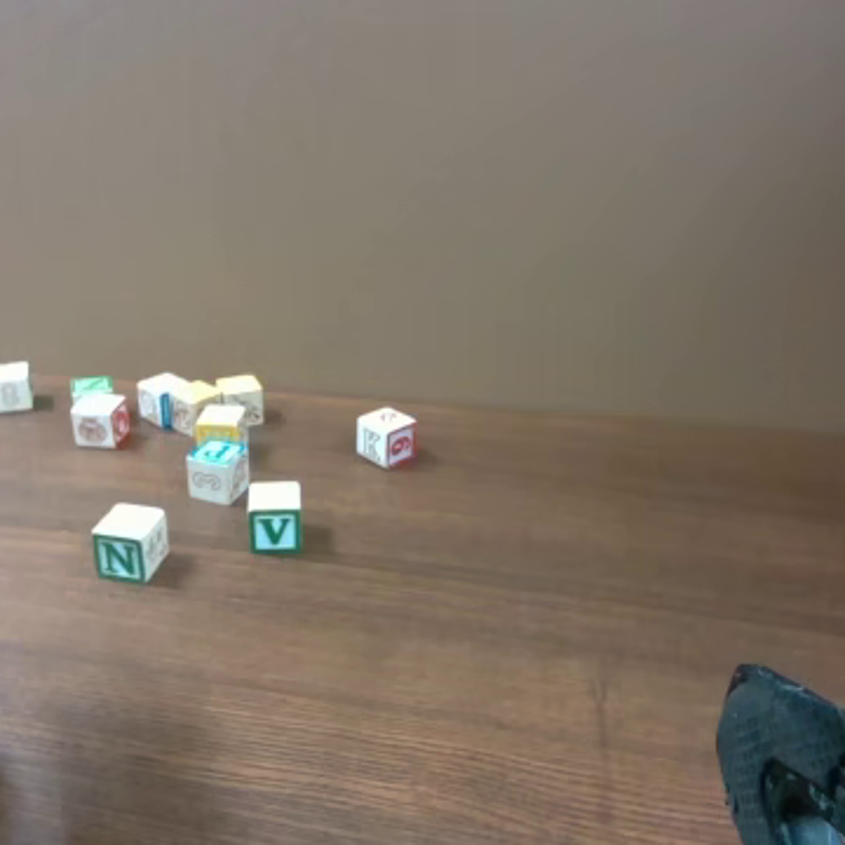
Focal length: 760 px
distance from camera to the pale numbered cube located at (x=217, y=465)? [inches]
18.8 in

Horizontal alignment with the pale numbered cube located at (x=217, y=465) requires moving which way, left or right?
left

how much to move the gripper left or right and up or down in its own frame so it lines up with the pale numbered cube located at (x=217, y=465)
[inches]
left: 3.5 in; down: 6.0 in

